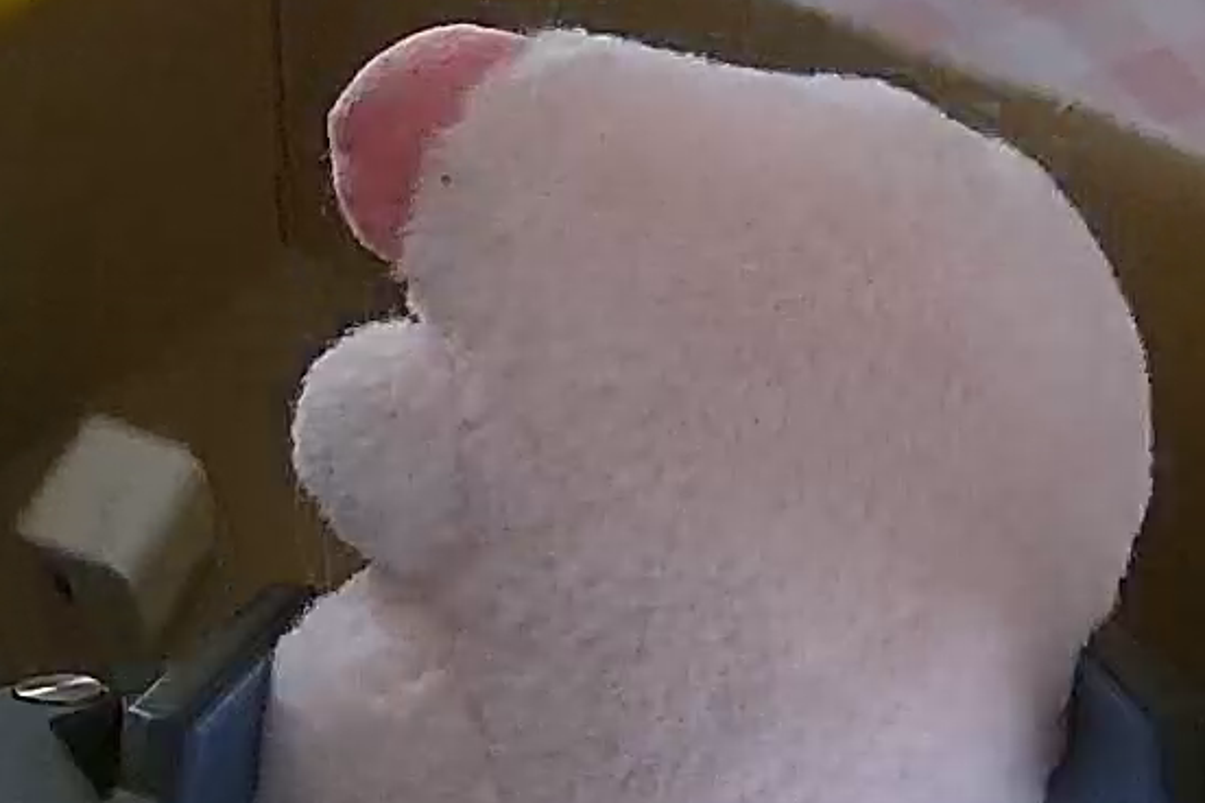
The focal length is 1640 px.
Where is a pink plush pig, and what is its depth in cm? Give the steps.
Position in the image: (738, 454)
Edge pixels: (351, 542), (1100, 618)
Apparent span = √((1100 − 351)² + (618 − 542)²) = 753 px
True span ≈ 5.4 cm
Depth = focal length × true span / apparent span = 1640 × 5.4 / 753 = 11.8 cm
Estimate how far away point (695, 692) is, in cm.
10.5
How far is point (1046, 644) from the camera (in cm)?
11.0
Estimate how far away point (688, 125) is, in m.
0.12
